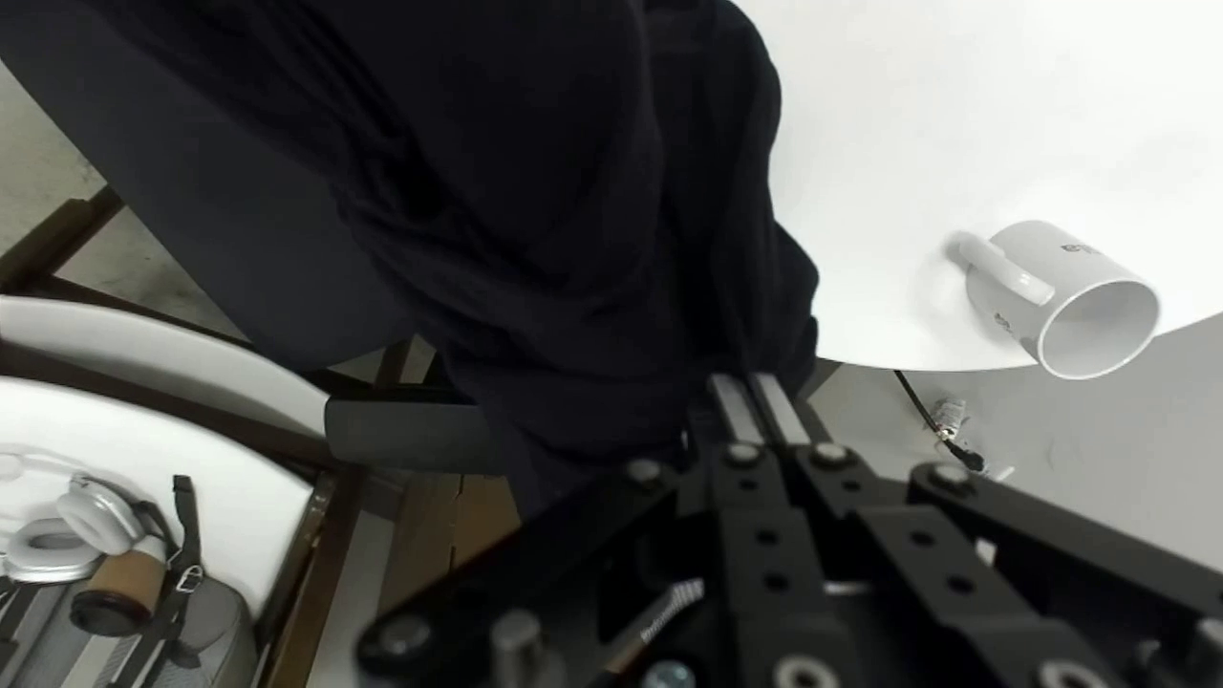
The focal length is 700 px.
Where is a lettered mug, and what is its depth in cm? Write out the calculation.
Location: (1084, 328)
Edge pixels: (1020, 343), (1085, 243)
Span in the image = √((1085 - 1020)² + (343 - 243)²) = 119 px
Actual span ≈ 7.9 cm
Distance from the camera = focal length · actual span / span in the image = 700 · 7.9 / 119 = 46.5 cm
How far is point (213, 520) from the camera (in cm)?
87.1
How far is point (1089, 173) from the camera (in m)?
0.50
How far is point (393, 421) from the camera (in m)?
0.74
